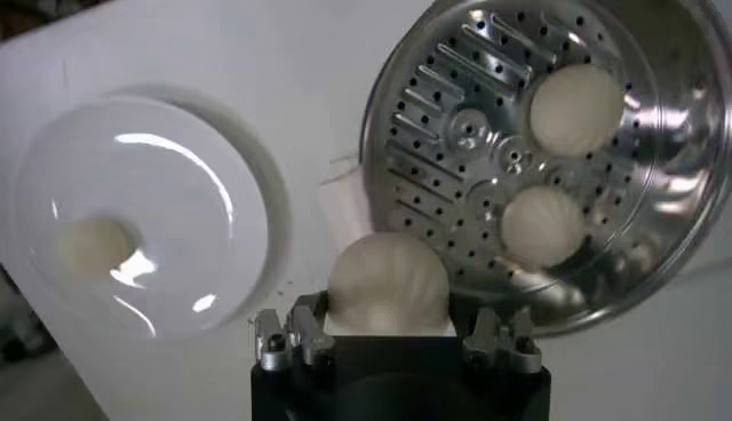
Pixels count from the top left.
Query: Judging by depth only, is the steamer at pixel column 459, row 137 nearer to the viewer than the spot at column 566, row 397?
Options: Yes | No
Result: Yes
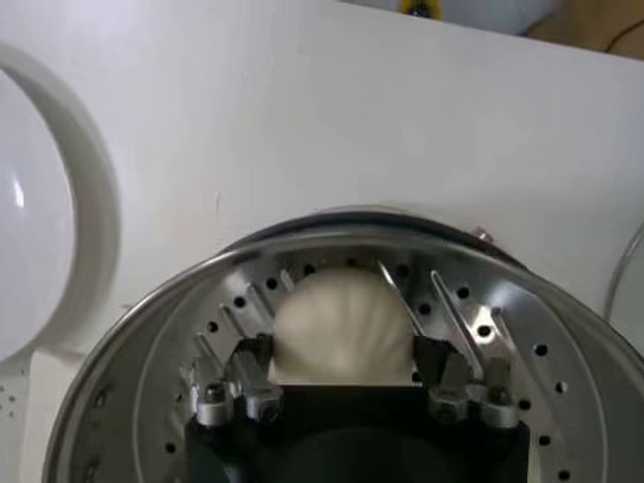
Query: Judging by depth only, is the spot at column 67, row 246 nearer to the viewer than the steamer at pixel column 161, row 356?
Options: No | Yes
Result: No
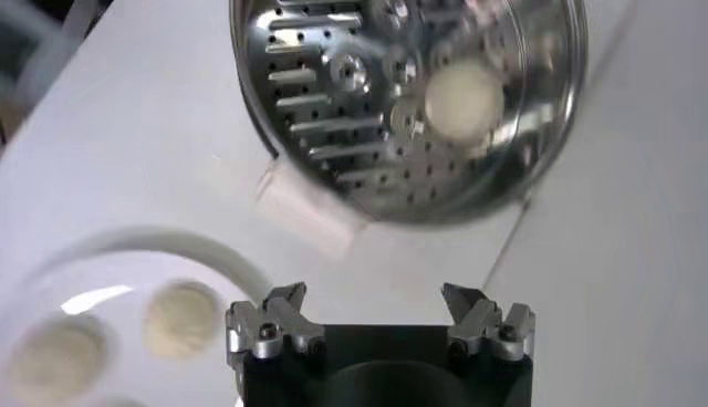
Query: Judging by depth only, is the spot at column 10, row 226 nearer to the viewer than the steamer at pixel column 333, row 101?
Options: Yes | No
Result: No
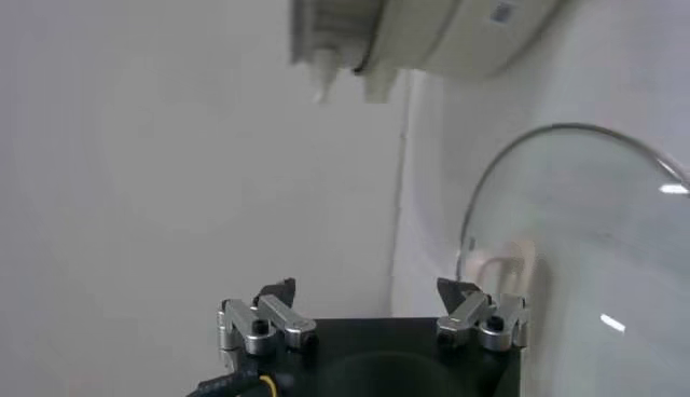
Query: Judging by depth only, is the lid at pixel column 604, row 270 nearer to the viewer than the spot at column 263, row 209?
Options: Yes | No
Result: Yes
